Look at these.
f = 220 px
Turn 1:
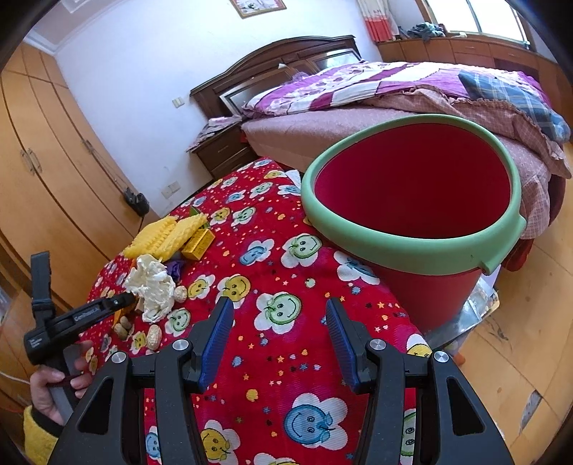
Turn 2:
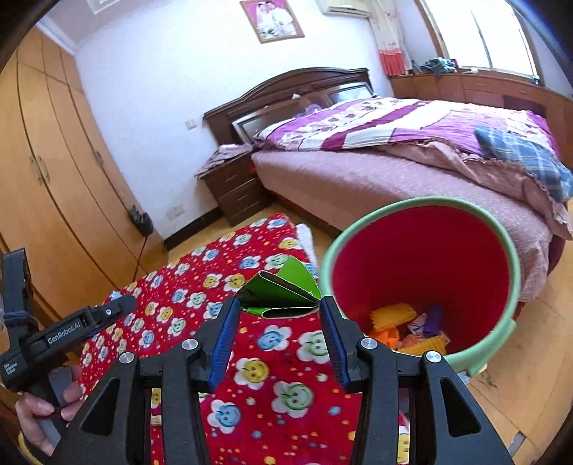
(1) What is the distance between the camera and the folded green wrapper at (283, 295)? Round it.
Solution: 12 centimeters
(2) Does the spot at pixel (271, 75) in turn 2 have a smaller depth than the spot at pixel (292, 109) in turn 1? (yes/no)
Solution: no
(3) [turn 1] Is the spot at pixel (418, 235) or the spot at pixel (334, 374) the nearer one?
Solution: the spot at pixel (334, 374)
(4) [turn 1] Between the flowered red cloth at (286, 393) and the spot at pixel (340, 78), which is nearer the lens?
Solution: the flowered red cloth at (286, 393)
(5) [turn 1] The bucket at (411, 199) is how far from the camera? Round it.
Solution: 31 centimeters
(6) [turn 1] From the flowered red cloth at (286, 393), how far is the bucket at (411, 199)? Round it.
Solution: 33 centimeters
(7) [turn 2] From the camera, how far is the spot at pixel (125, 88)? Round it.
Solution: 122 centimeters
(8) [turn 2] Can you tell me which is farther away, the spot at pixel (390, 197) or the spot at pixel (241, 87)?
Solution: the spot at pixel (241, 87)
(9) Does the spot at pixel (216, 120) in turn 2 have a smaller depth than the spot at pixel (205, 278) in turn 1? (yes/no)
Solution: no
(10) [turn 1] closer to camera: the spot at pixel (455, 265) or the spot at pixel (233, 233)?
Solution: the spot at pixel (455, 265)
